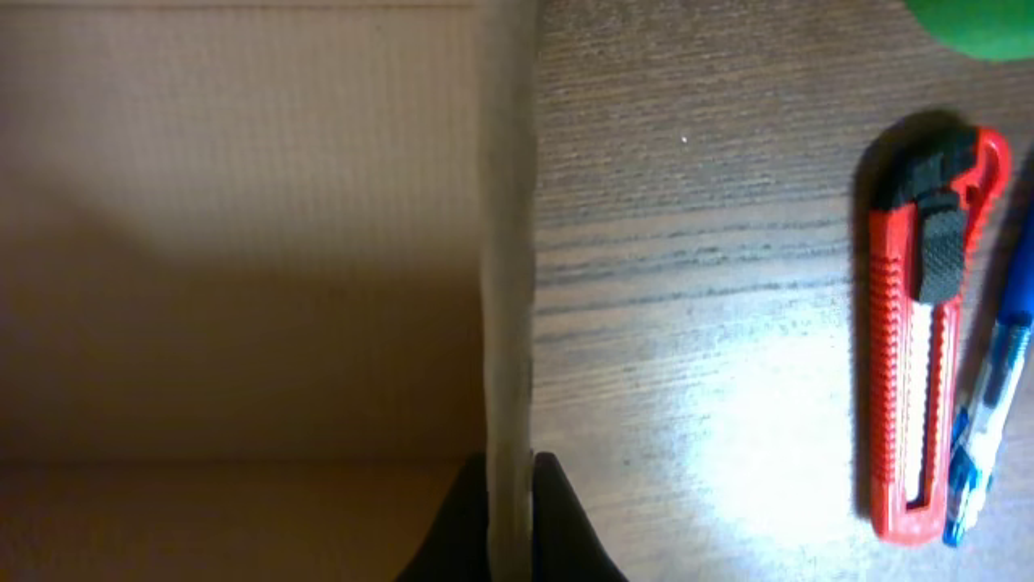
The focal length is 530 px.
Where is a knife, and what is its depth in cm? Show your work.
Location: (921, 341)
Opposite edges: (876, 533), (952, 128)
Apparent size = sqrt((952 - 876)**2 + (533 - 128)**2) = 412 px
Real size ~ 14.4 cm
Distance from the camera = focal length * real size / apparent size = 530 * 14.4 / 412 = 18.5 cm
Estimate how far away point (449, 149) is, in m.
0.154
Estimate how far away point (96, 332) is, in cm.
16.5
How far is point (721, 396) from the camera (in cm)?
17.7
